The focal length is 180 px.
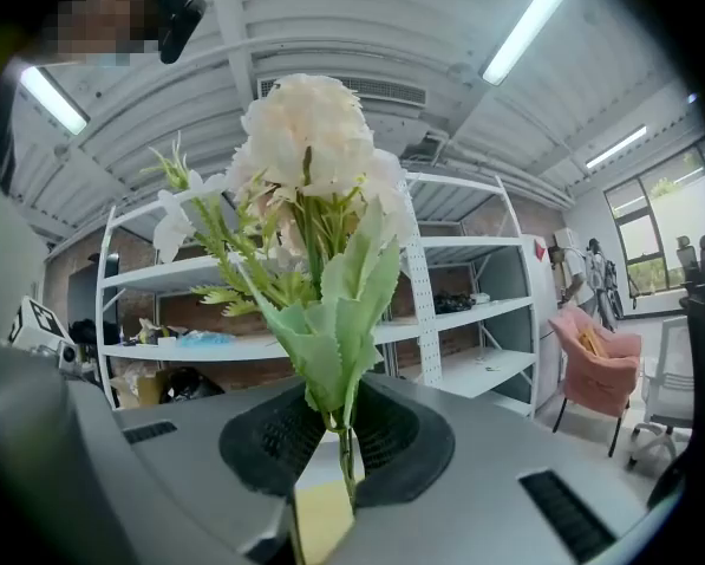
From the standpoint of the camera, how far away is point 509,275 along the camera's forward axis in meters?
1.205

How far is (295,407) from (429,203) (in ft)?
5.059

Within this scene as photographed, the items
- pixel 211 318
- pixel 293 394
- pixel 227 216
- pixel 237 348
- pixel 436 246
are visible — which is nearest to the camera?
pixel 293 394

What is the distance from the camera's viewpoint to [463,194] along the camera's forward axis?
1.173m

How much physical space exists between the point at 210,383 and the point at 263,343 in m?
0.451

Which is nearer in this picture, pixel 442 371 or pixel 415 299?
pixel 415 299

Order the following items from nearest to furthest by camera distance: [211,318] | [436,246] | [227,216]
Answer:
[436,246] → [227,216] → [211,318]

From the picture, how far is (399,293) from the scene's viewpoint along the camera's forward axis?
1479 millimetres

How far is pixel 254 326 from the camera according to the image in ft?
4.148

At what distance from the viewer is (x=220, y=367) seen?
1.160 m

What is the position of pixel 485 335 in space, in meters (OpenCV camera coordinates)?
(1.271, 0.488, 1.443)

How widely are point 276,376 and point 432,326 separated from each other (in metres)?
1.180

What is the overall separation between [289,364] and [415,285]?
1087 mm

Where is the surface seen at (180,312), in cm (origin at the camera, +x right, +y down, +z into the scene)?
(-148.4, 25.2, 114.5)

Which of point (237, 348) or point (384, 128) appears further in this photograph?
point (384, 128)

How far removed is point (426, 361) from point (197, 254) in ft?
6.167

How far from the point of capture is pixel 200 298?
1206 mm

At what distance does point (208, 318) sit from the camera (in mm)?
1199

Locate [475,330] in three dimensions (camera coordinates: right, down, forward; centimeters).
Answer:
(120.2, 45.7, 152.6)

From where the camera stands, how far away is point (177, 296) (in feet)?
3.798

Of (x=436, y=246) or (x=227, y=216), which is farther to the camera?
(x=227, y=216)

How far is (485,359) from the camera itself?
1120 millimetres

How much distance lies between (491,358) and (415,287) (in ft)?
3.261
